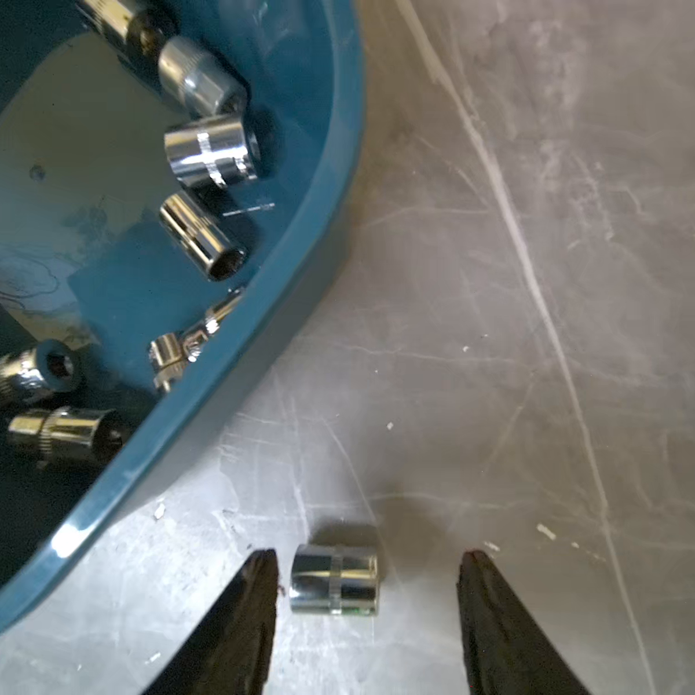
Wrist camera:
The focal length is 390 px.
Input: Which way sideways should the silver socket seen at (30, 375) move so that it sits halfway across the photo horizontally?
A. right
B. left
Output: A. right
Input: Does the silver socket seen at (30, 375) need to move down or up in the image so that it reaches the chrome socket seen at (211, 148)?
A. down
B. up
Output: B. up
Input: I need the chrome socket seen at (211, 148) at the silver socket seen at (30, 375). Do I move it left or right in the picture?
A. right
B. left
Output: B. left
